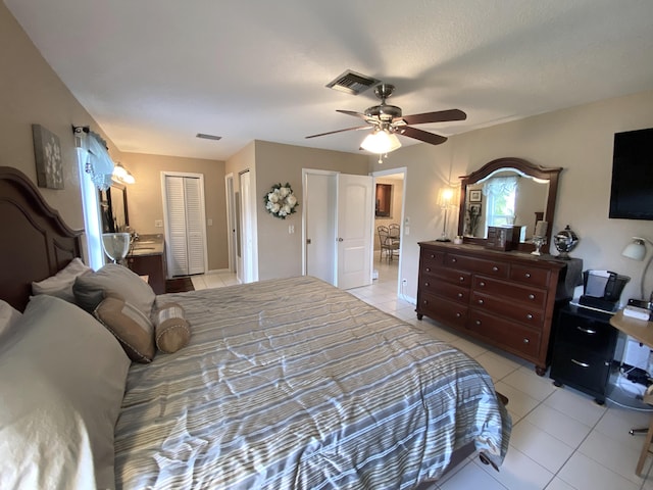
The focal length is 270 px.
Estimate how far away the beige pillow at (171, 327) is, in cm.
144.3
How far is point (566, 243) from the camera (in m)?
2.492
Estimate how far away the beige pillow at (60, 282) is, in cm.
147.6
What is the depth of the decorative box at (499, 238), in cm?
289.1
